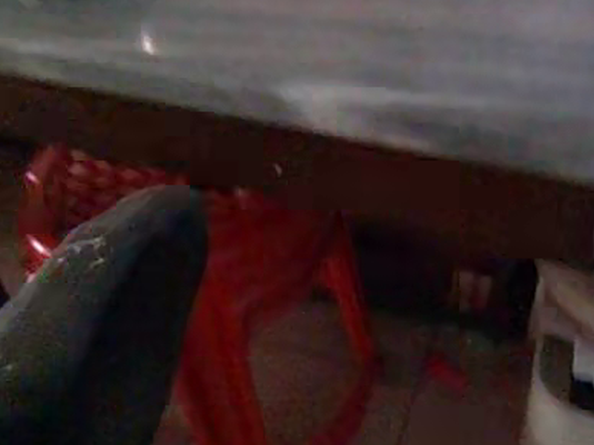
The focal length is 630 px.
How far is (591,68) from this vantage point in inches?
8.73

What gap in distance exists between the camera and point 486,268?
856mm

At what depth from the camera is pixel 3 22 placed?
0.294 meters

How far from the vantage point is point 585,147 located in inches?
7.70

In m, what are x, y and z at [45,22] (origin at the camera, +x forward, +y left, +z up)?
(0.290, 0.113, 0.091)

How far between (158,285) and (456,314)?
34.62 inches

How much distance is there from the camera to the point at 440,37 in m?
0.247

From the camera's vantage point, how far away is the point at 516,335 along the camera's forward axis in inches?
34.53

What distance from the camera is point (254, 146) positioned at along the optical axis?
259mm

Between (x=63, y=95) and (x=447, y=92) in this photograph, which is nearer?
(x=447, y=92)

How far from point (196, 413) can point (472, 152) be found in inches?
19.46

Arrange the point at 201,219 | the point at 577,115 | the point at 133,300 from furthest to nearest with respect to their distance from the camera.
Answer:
the point at 577,115, the point at 201,219, the point at 133,300

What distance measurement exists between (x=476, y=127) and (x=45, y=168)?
469mm

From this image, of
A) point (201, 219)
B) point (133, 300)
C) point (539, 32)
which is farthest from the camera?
point (539, 32)

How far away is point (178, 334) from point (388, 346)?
85.2 cm

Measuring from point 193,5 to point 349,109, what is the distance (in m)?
0.114

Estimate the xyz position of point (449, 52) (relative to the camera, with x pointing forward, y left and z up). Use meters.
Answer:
(0.237, -0.060, 0.067)

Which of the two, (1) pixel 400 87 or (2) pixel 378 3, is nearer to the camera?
(1) pixel 400 87

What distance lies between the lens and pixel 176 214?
0.297ft

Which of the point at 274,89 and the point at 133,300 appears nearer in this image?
the point at 133,300

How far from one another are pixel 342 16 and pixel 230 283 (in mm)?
303

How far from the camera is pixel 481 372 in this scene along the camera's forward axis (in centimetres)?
87.8

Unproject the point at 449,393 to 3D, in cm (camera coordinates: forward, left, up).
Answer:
(86.8, -21.4, -23.9)
